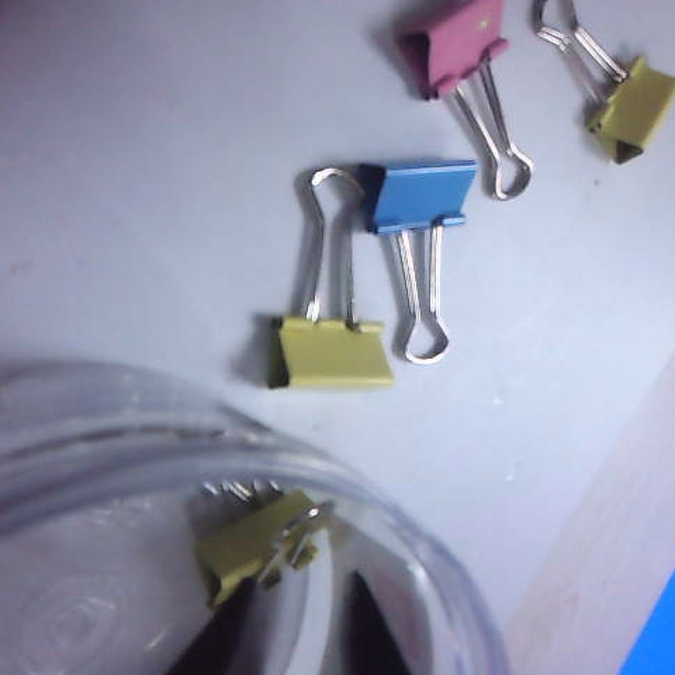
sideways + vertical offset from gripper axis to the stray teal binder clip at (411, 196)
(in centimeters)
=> 1.8 cm to the right / 3.8 cm up
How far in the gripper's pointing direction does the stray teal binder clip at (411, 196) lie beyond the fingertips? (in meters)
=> about 0.077 m
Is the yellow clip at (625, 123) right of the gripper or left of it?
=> right
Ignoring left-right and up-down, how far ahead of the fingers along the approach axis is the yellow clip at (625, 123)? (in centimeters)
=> about 12.2 cm
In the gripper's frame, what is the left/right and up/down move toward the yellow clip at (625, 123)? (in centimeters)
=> 7.9 cm to the right / 4.5 cm up
